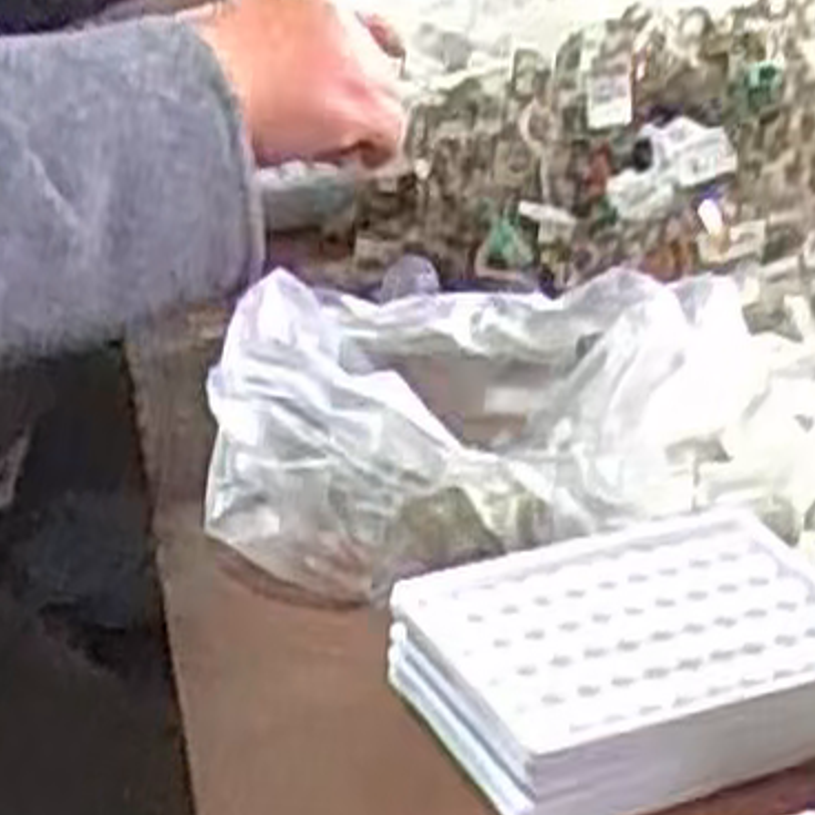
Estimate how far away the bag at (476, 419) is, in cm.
66.6
